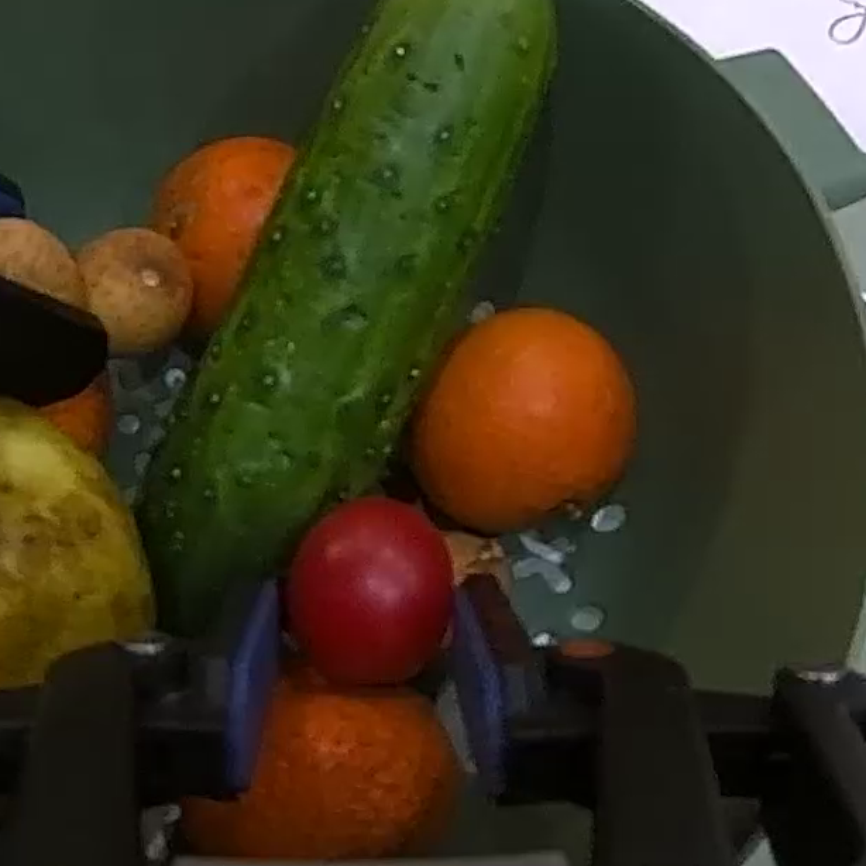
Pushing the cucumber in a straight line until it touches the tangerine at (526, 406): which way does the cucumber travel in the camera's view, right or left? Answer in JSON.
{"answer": "right"}
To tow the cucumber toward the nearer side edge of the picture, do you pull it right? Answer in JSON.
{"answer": "no"}
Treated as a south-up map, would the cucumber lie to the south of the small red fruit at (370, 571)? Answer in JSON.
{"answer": "yes"}
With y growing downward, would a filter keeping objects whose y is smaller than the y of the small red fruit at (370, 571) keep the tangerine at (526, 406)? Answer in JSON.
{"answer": "yes"}
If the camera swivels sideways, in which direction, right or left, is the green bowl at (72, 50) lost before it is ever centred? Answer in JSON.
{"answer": "right"}
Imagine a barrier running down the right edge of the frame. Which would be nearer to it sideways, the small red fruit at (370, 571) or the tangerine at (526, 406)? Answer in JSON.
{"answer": "the tangerine"}
